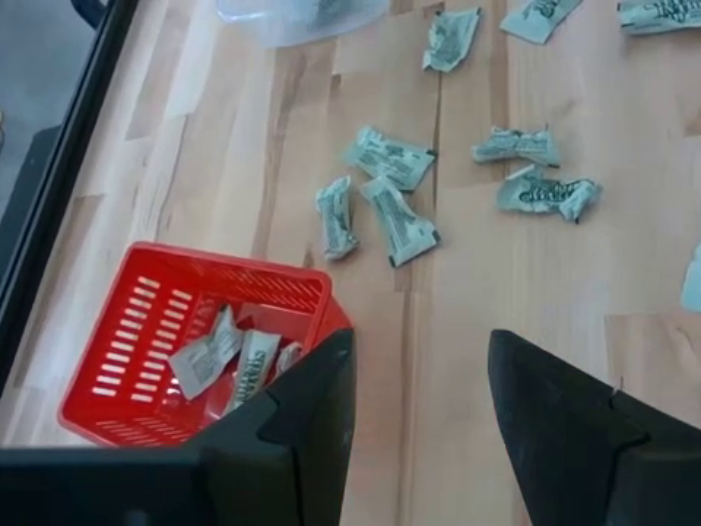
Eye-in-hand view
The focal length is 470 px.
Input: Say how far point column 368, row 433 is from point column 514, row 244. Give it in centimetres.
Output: 13 cm.
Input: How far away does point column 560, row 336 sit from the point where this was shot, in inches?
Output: 9 in.
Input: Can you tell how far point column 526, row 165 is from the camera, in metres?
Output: 0.26 m.
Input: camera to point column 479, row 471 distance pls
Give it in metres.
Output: 0.22 m.
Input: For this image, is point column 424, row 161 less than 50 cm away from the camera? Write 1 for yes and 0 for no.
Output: 1
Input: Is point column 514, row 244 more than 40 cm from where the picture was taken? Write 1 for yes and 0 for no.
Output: 0
